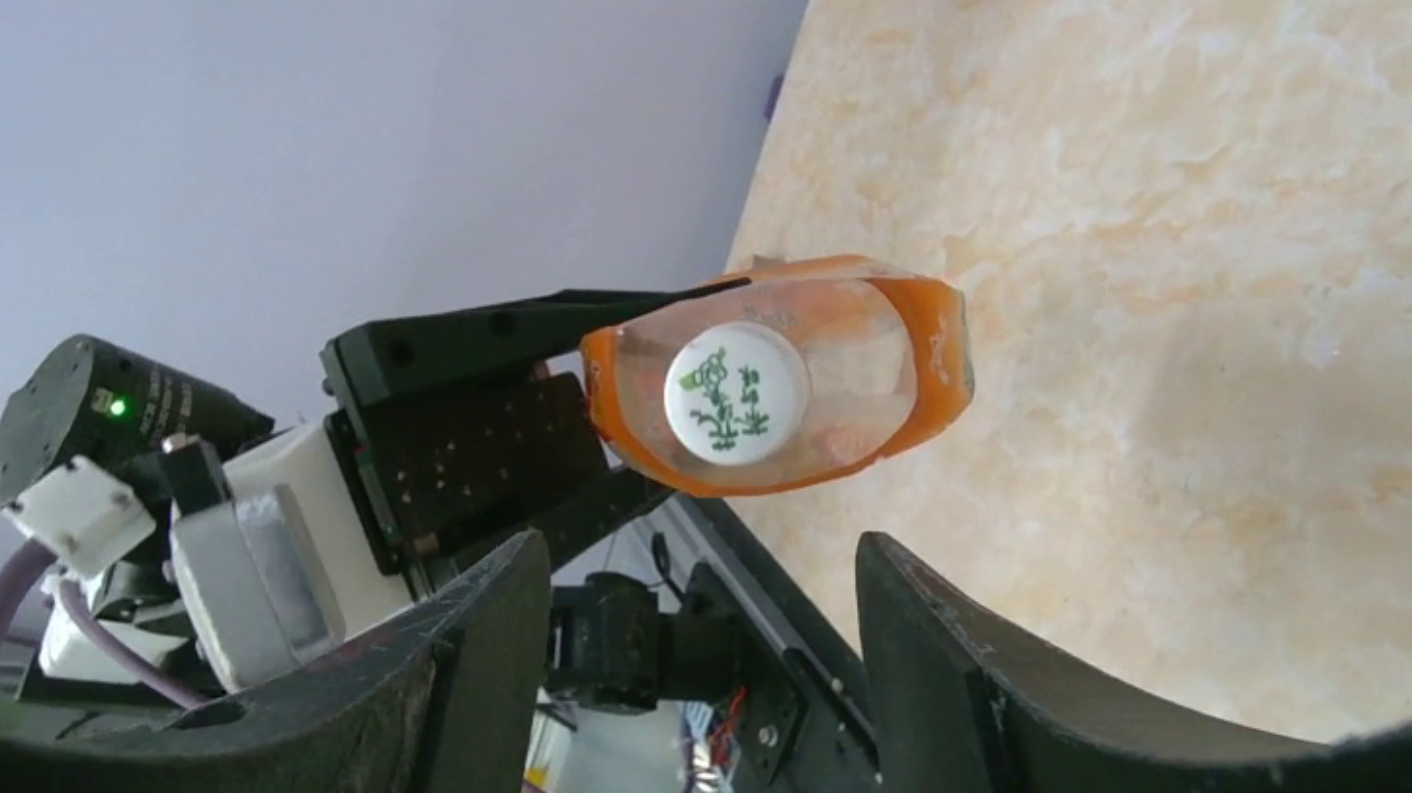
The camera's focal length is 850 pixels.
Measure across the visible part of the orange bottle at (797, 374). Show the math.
Actual span ≈ 10.6 cm
Opposite edges: (590, 409), (965, 347)
Span in the image = √((965 − 590)² + (409 − 347)²) = 380 px
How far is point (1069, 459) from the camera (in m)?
0.398
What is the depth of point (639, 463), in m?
0.232
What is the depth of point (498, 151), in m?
0.743
